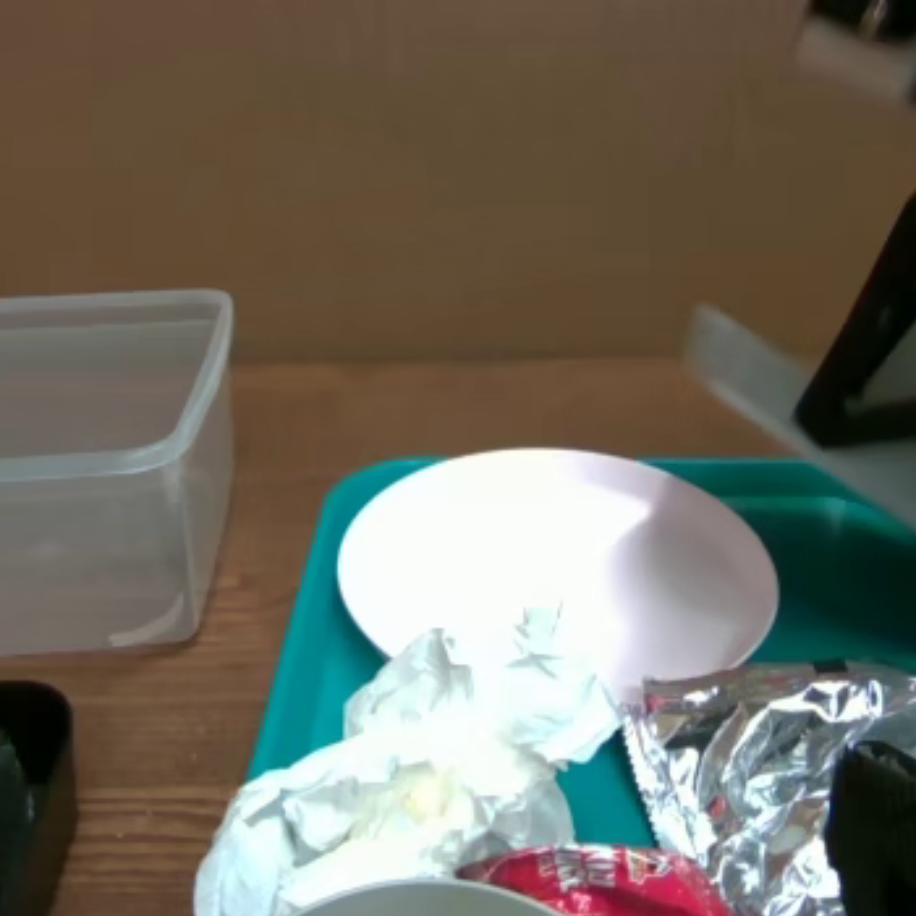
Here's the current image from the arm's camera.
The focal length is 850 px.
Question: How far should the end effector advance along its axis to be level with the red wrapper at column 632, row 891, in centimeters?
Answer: Approx. 9.1cm.

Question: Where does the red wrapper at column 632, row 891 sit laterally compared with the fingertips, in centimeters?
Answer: My estimate is 5.7cm to the right.

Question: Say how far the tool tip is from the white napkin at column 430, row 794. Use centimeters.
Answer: It's 15.5cm.

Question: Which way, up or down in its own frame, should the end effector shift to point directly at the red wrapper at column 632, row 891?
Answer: Go down.

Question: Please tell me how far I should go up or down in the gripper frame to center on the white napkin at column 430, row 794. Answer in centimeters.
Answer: You'd move 11.5cm down.

